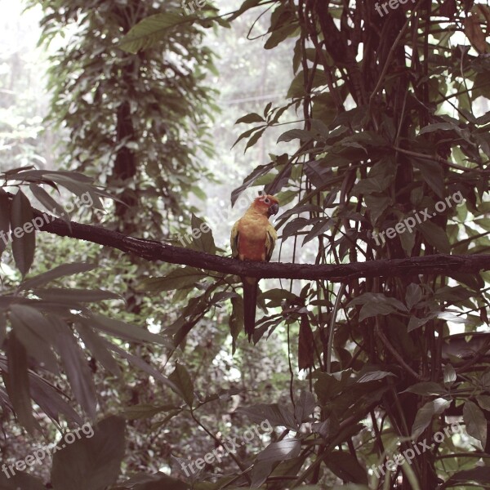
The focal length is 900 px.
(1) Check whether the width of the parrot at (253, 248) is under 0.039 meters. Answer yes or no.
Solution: no
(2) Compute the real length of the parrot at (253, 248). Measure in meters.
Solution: 0.32
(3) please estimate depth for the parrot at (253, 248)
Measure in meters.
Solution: 1.98
